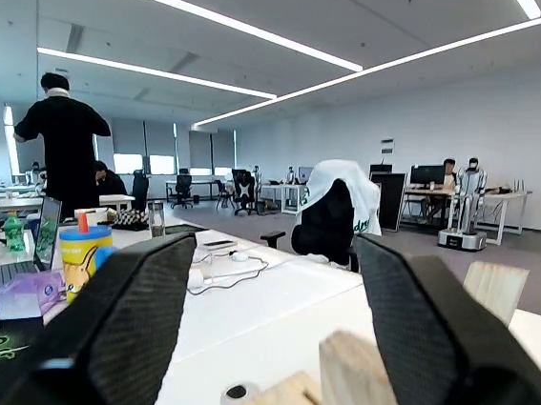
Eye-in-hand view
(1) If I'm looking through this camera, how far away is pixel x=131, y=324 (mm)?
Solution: Somewhere near 63mm.
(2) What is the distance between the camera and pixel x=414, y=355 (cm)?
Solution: Maybe 6.4cm.
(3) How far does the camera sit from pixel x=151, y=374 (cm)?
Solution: It's 7.0cm away.
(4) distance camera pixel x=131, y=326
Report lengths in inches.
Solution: Pixel x=131, y=326 sits about 2.5in away.
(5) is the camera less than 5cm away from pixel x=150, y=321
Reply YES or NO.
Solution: NO
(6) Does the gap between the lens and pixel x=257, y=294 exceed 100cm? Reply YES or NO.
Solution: NO
